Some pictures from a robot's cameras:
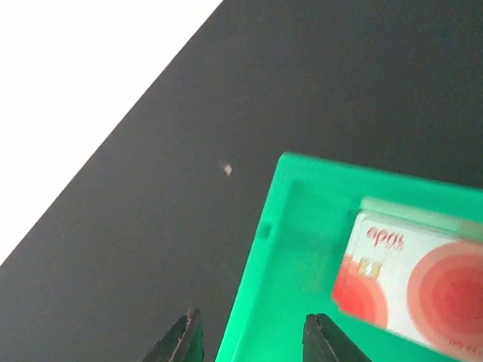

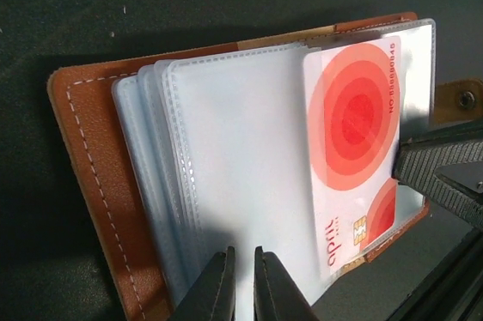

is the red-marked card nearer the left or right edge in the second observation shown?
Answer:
Right
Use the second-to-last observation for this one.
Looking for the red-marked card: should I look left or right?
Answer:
Right
